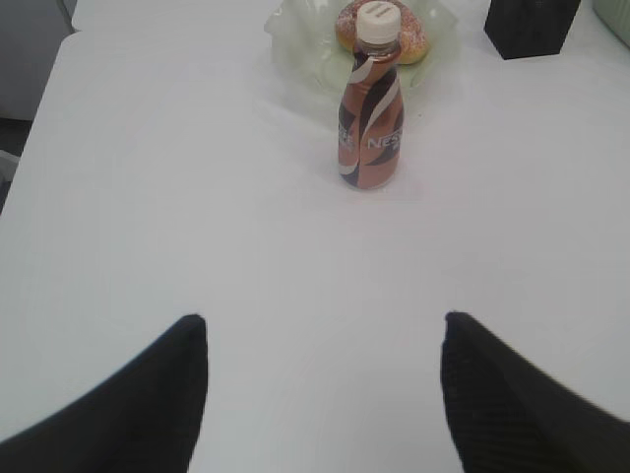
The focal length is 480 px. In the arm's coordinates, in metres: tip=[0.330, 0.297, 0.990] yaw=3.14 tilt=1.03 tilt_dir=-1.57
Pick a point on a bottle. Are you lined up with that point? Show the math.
Bottle: at (371, 109)
Going straight down, the gripper lands: below the picture
Offset right in the picture ≈ 0.043 m
Offset up in the picture ≈ 0.265 m
Picture right, in the arm's axes = (cos(yaw), sin(yaw)) = (cos(3.14), sin(3.14)) = (-1.000, 0.002)
Picture up, in the arm's axes = (-sin(yaw), cos(yaw)) = (-0.002, -1.000)
Move = offset right × picture right + offset up × picture up = 0.043 × (-1.000, 0.002) + 0.265 × (-0.002, -1.000) = (-0.044, -0.265) m
Target = tip + move = (0.330, 0.297) + (-0.044, -0.265) = (0.286, 0.032) m
Distance to move = √((-0.044)² + (-0.265)²) = 0.269 m
Lined up (within 0.02 m)? 0.269 ≥ 0.02, so no
